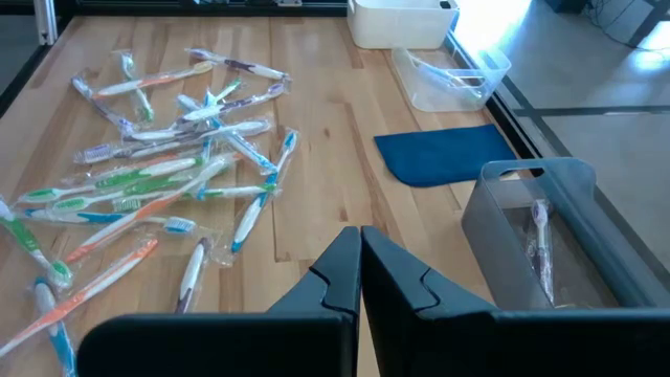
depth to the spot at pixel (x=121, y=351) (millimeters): 34
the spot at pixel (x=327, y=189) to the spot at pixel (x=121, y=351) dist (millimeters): 395
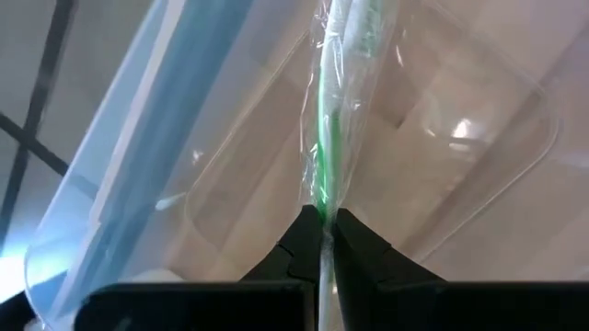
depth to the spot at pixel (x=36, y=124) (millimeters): 1302
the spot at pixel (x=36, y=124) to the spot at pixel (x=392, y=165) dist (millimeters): 1677
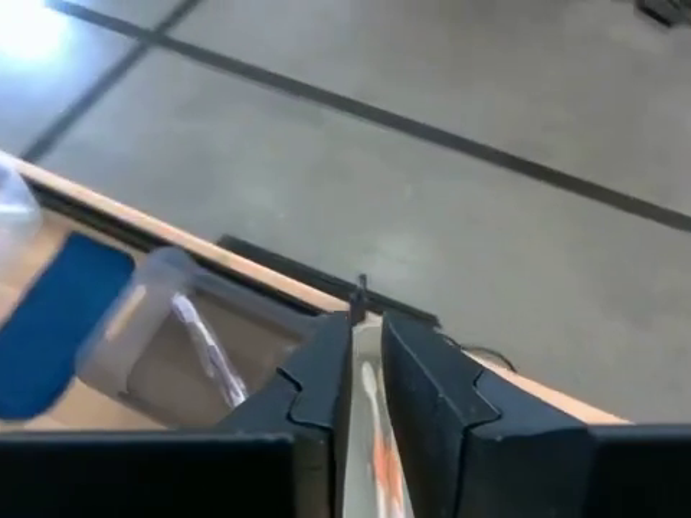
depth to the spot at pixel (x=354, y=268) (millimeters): 1470
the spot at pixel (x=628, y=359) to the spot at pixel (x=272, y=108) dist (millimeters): 1454
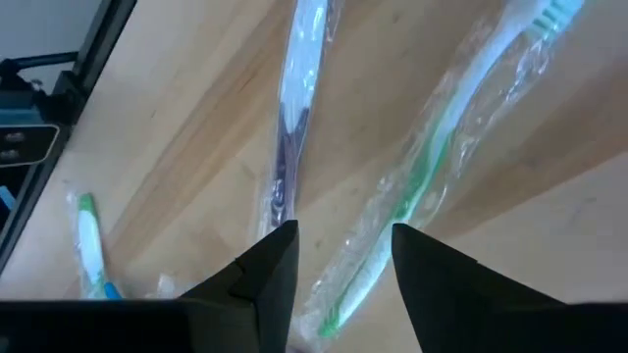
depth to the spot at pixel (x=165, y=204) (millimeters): 210
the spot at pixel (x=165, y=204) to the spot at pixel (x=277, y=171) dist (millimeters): 96
